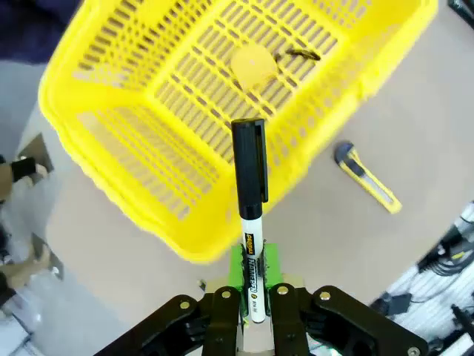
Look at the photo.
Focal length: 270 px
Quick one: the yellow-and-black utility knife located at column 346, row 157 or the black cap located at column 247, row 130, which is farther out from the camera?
As for the black cap located at column 247, row 130 and the yellow-and-black utility knife located at column 346, row 157, the farther away is the yellow-and-black utility knife.
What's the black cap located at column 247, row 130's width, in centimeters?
The estimated width of the black cap located at column 247, row 130 is 1.4 centimeters.
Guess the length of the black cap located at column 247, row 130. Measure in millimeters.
The longest visible dimension of the black cap located at column 247, row 130 is 47 millimeters.
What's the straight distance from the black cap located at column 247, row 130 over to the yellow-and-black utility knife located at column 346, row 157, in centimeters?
distance from the black cap located at column 247, row 130 to the yellow-and-black utility knife located at column 346, row 157 is roughly 30.0 centimeters
